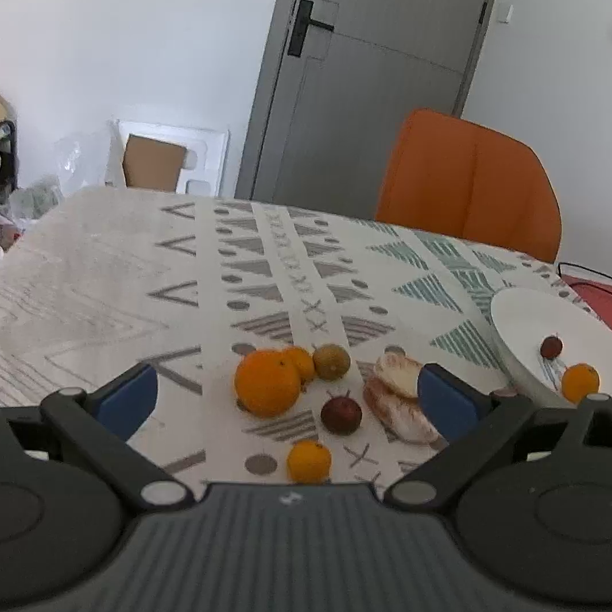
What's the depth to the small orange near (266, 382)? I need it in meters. Maybe 0.243 meters.
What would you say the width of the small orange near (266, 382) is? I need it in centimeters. Around 3.9 centimeters, I'd say.
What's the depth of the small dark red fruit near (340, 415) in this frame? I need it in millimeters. About 250 millimeters from the camera.
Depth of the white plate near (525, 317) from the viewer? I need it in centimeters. Its depth is about 39.7 centimeters.
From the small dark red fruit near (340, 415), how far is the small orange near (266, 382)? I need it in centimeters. Somewhere around 5.1 centimeters.
